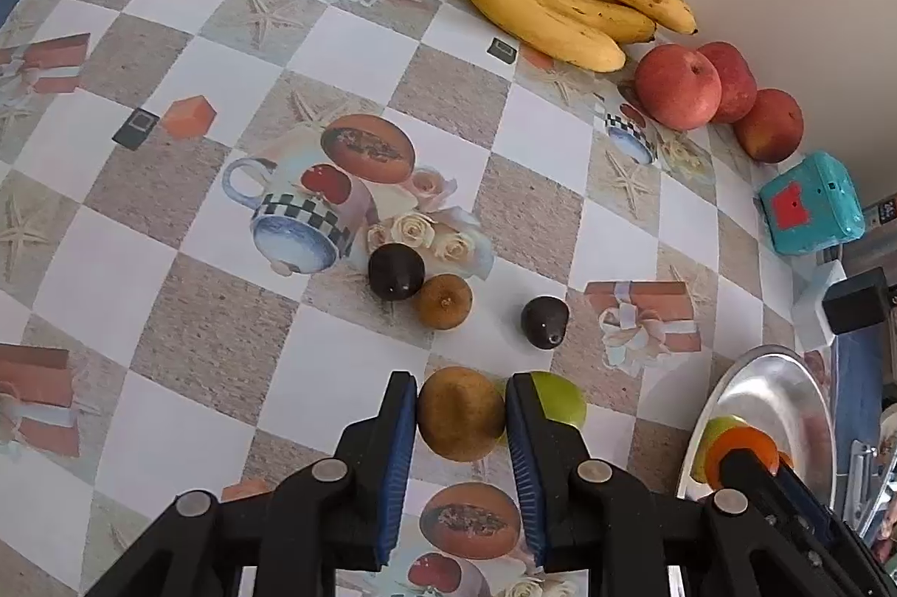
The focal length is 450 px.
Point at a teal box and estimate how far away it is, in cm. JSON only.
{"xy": [810, 203], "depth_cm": 31.0}
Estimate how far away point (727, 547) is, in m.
0.05
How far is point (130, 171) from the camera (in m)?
0.19
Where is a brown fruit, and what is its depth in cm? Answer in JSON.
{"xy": [462, 410], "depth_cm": 11.4}
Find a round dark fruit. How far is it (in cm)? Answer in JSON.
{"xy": [396, 267], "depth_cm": 20.3}
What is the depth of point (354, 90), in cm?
24.5
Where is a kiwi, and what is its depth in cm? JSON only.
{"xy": [445, 297], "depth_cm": 20.4}
